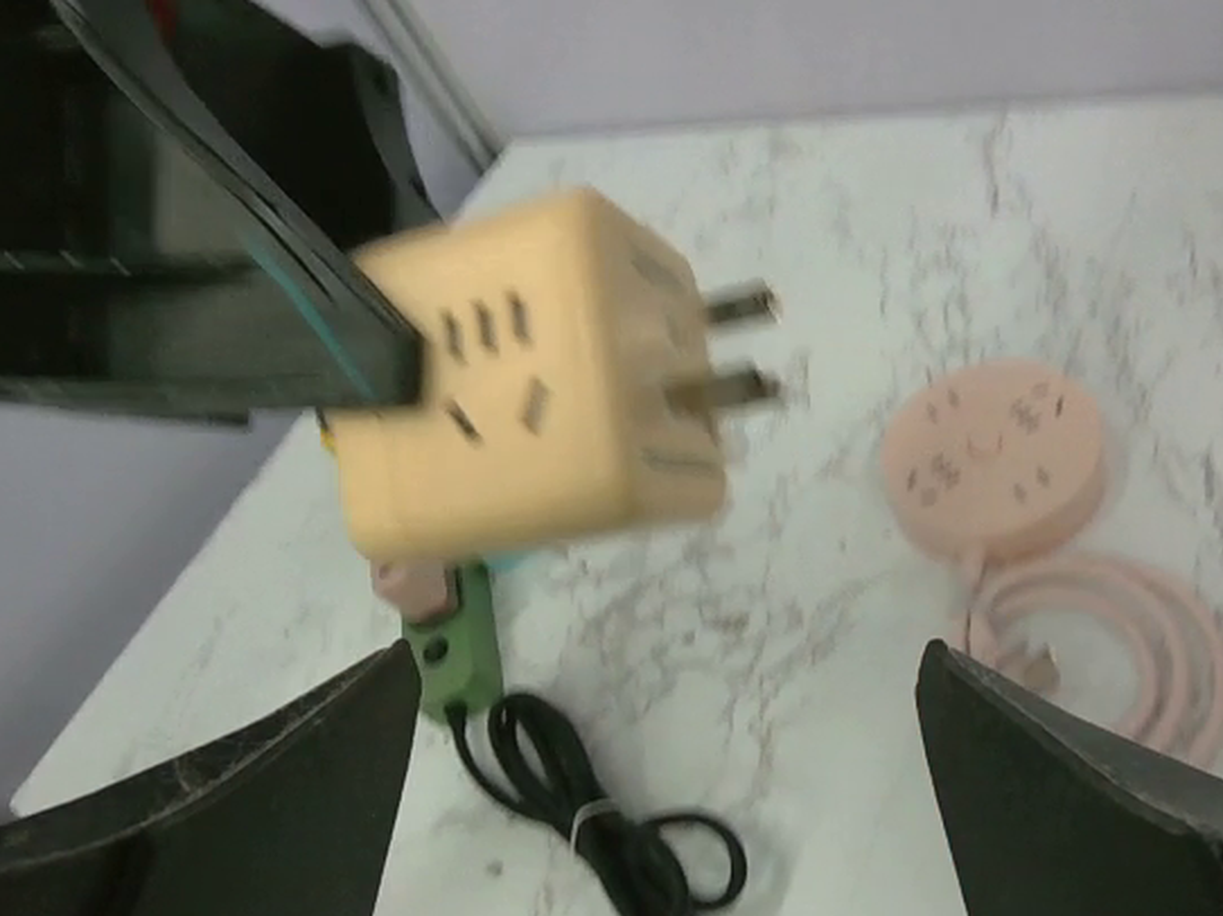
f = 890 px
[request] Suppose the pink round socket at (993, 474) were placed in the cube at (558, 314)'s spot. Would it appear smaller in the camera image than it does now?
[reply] no
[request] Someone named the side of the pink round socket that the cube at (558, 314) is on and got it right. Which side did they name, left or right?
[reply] left
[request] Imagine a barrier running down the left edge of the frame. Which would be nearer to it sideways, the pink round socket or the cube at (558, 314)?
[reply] the cube
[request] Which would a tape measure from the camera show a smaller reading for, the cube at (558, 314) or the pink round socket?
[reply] the cube
